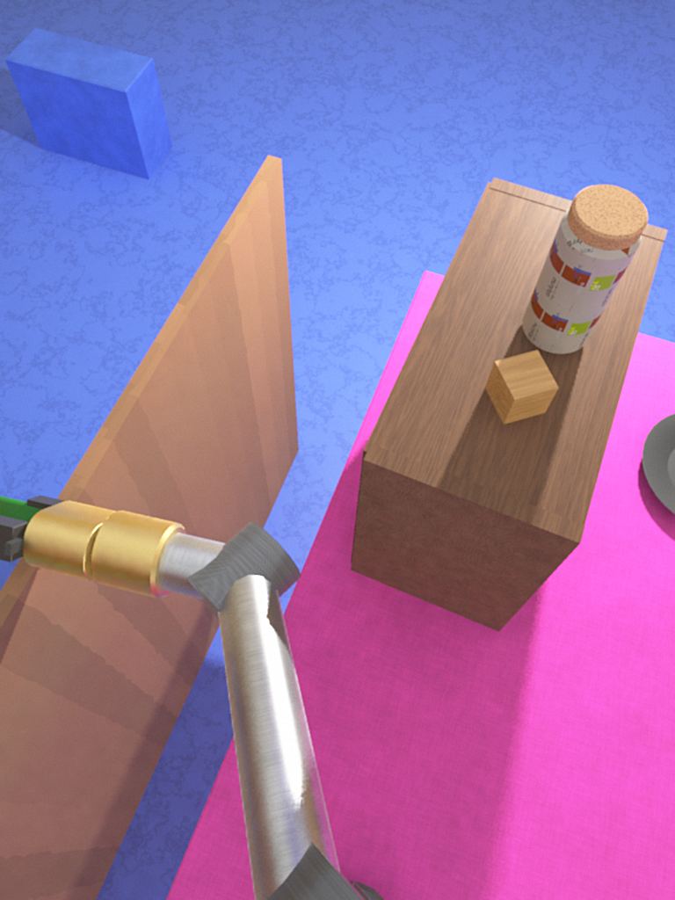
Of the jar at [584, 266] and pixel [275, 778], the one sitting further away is the jar at [584, 266].
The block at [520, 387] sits 571 millimeters from the camera.
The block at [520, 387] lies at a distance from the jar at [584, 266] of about 103 millimeters.
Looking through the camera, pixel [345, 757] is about 736 millimeters away.
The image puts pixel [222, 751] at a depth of 1423 millimeters.
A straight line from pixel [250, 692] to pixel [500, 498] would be 243 millimeters long.
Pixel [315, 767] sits 479 millimeters from the camera.
